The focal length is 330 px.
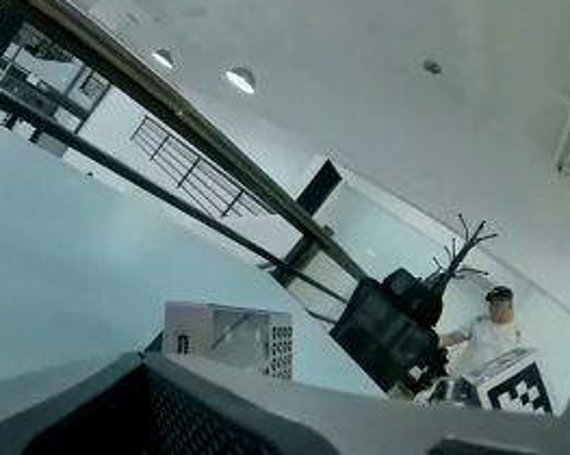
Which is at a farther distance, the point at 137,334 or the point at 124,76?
the point at 124,76

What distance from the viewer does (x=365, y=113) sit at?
472.9cm

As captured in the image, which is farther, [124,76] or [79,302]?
[124,76]

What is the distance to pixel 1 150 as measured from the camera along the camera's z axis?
0.342 meters

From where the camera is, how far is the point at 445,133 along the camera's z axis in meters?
4.295

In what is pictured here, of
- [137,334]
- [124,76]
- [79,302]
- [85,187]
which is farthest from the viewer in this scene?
[124,76]

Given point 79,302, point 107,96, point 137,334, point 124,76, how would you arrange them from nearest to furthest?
point 79,302
point 137,334
point 124,76
point 107,96

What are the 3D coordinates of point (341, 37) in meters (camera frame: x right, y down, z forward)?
(0.801, -2.204, 3.733)

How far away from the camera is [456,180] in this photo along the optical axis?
463.4 cm

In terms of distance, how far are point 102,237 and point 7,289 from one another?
0.234 metres

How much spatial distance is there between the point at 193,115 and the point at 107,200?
13.98 inches

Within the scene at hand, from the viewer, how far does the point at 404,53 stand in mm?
3546

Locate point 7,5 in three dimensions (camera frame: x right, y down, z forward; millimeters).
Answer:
(-470, -412, 362)

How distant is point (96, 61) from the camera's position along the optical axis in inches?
21.45

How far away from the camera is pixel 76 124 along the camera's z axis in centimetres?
618.8

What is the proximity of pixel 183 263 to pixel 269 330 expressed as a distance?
15.59 inches

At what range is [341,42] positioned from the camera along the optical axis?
3789 mm

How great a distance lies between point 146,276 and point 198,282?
163mm

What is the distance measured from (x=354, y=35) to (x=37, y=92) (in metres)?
6.397

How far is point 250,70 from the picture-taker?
5003 mm

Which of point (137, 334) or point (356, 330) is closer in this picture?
point (137, 334)

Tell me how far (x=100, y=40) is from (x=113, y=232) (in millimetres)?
417

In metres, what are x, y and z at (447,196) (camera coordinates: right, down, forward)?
(2.419, -0.410, 5.055)
